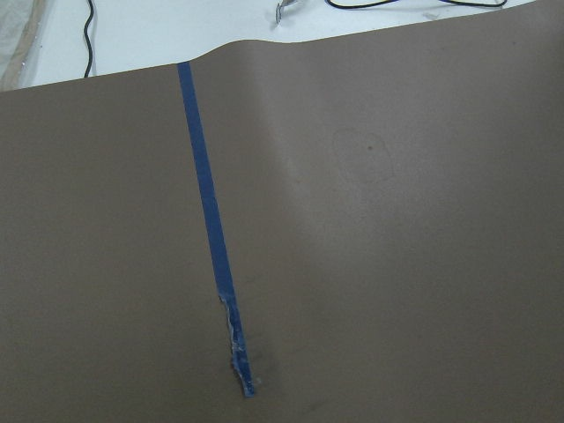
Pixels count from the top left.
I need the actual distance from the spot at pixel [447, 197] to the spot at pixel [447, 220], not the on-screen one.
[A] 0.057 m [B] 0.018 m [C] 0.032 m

[B] 0.018 m

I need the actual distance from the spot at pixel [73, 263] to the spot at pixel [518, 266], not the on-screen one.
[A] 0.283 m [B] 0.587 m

[A] 0.283 m

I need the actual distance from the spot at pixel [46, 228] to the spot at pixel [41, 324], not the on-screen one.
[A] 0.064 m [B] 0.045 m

[A] 0.064 m

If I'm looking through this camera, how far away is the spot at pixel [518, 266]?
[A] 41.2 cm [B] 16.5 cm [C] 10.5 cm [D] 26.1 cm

[D] 26.1 cm

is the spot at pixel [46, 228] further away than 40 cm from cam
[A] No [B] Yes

[A] No

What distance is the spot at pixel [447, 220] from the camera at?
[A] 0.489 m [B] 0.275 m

[B] 0.275 m

